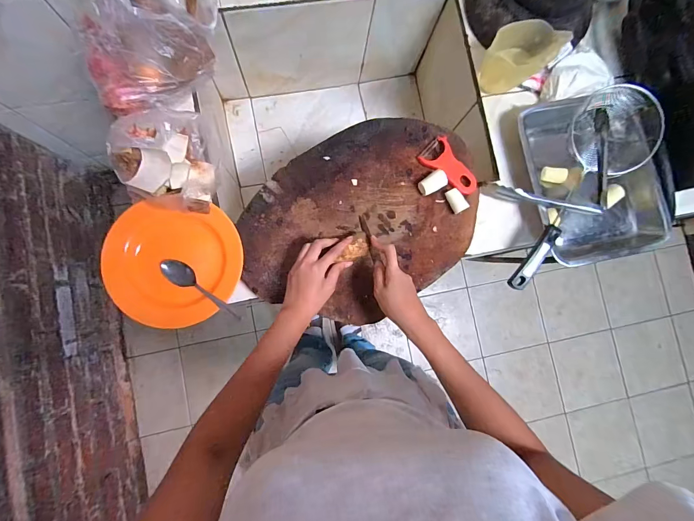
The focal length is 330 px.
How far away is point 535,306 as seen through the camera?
4.559 feet

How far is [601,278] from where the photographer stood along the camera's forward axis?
1.426 meters

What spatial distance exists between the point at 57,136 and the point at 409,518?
1.282m

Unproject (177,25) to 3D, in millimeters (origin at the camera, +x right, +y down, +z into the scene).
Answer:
(-248, -344, 489)

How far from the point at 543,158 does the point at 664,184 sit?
215 mm

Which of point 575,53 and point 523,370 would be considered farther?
point 523,370

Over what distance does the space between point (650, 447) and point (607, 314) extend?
0.571 meters

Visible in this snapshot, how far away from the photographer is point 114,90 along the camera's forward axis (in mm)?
520

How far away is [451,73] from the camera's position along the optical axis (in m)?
0.728

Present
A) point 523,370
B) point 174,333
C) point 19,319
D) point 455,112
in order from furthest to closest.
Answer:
point 523,370 → point 174,333 → point 19,319 → point 455,112

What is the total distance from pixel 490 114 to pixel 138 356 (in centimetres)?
133.6

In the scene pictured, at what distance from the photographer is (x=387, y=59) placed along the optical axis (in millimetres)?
846

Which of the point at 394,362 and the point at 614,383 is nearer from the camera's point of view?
the point at 394,362

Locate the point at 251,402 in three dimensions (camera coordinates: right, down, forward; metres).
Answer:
(-0.114, 0.170, 0.400)

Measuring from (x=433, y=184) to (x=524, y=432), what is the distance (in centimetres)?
38.0

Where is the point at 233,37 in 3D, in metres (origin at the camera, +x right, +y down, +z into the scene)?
(-0.233, -0.457, 0.684)

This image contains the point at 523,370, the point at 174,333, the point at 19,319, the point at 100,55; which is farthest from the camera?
the point at 523,370

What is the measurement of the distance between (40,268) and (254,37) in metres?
0.852

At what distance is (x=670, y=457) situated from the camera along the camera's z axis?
1383mm

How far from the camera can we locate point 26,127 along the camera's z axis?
901 millimetres

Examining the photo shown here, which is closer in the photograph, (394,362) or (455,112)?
(394,362)

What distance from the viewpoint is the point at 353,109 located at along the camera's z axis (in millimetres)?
913

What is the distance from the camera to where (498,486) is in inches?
8.33
